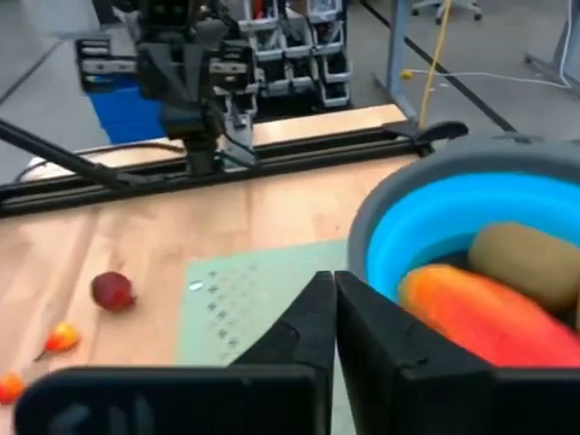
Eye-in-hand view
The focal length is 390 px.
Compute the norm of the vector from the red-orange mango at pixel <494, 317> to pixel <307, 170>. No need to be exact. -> Straight line: 0.49 meters.
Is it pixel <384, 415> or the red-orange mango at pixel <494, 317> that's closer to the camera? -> Pretty sure it's pixel <384, 415>.
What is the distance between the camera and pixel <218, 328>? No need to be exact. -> Somewhere near 0.28 meters.
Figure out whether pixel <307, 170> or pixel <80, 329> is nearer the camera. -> Should be pixel <80, 329>.
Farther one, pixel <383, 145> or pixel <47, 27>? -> Probably pixel <47, 27>.
